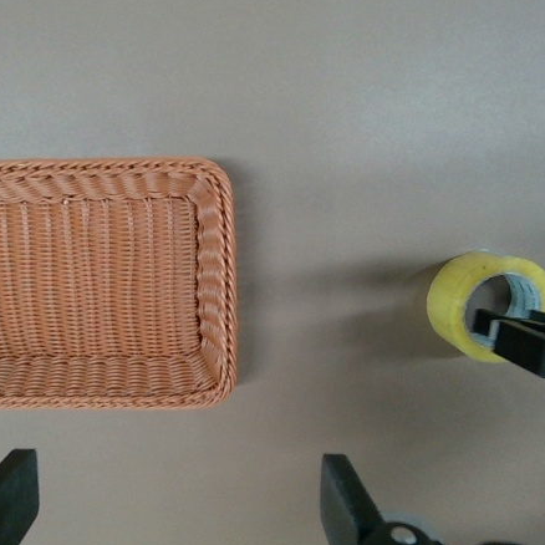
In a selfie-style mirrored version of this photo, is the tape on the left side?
yes
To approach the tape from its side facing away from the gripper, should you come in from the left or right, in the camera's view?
right
